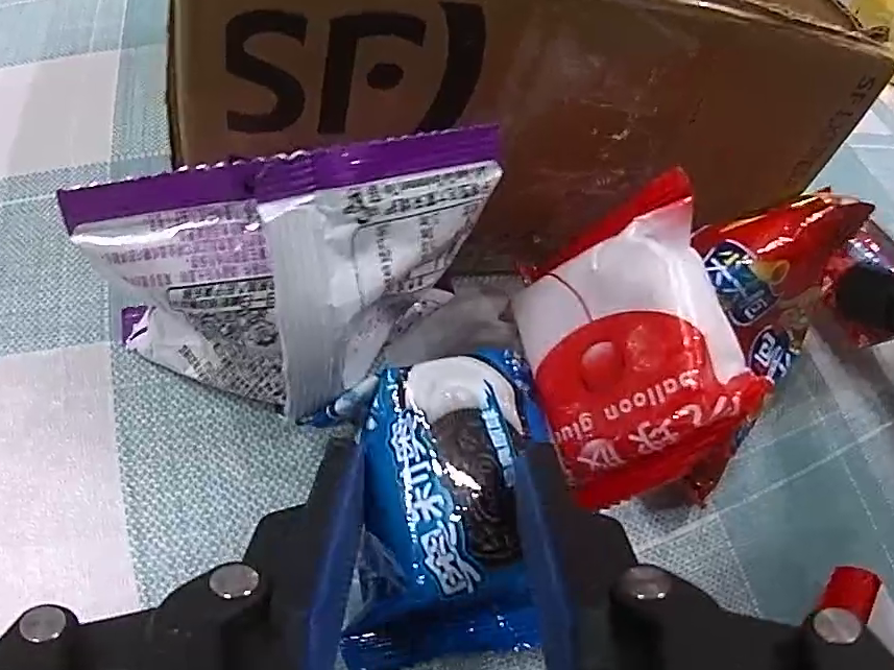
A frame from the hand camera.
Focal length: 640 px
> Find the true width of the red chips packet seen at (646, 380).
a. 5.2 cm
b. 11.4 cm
a. 5.2 cm
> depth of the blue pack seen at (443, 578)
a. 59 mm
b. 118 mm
b. 118 mm
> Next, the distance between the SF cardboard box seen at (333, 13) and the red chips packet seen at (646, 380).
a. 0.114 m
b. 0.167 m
a. 0.114 m
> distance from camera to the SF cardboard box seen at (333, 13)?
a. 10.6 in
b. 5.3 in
b. 5.3 in
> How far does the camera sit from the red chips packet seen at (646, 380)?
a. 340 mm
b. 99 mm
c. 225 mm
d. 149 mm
d. 149 mm
